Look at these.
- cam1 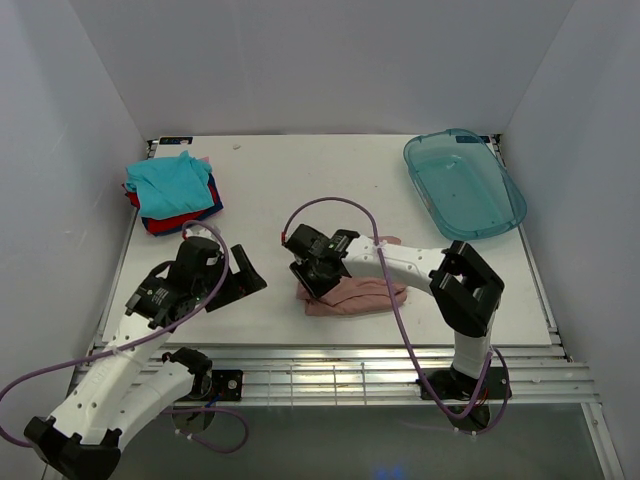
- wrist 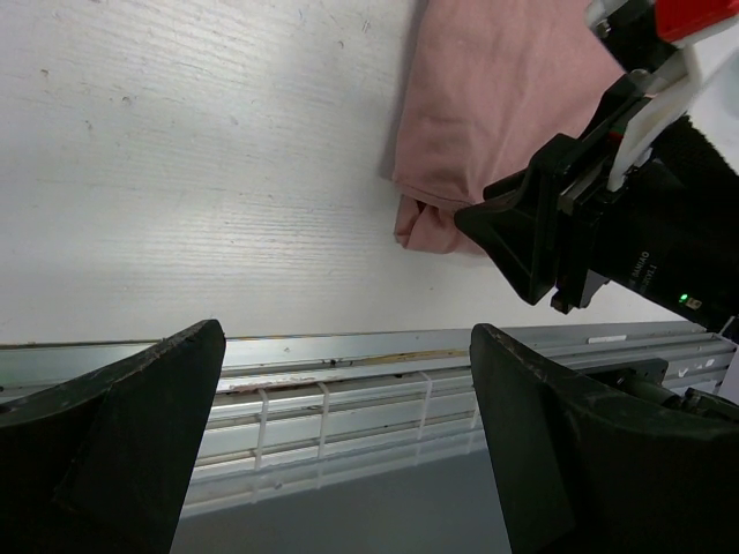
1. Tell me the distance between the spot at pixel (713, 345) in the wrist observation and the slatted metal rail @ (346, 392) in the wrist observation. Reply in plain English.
It's about 611 millimeters.
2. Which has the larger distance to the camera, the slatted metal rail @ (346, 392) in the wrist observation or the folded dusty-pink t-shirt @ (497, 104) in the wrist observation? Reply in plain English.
The farther one is the slatted metal rail.
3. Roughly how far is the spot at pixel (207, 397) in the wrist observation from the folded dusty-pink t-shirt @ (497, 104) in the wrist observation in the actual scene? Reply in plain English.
Somewhere around 268 millimeters.
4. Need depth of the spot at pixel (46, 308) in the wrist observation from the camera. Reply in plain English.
I'd say 239 millimeters.
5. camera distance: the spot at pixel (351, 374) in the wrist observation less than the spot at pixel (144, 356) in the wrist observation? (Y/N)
N.
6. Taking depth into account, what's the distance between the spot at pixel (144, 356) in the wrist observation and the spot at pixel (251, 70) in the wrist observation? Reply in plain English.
My estimate is 195 millimeters.
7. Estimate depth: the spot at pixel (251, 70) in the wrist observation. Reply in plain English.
I'd estimate 250 millimeters.
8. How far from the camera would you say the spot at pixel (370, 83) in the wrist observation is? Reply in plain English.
Roughly 284 millimeters from the viewpoint.
